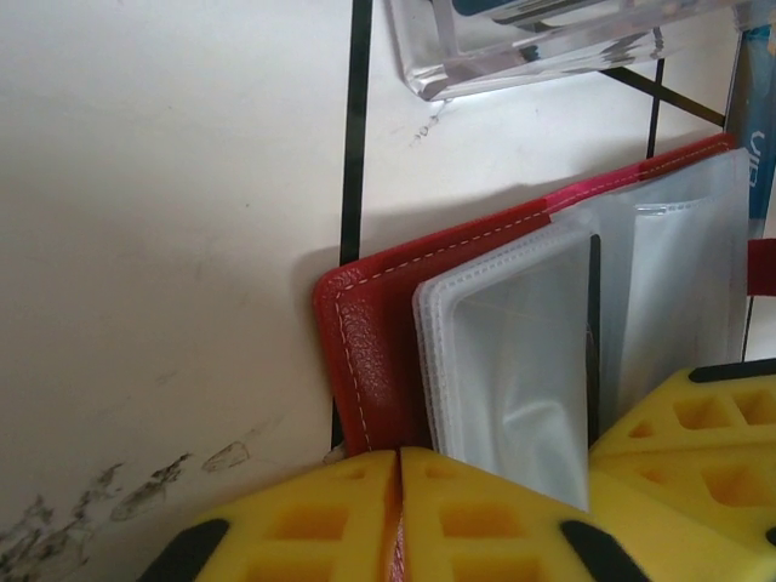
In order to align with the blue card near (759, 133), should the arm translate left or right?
Right.
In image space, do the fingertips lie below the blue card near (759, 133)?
Yes.
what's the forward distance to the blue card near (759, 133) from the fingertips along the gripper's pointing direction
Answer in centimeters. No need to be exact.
About 12 centimeters.
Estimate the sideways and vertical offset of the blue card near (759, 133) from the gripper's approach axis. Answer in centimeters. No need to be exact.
You'd move 14 centimeters to the right and 5 centimeters up.
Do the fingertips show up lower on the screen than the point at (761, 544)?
No.
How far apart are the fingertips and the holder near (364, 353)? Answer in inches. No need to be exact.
About 1 inch.
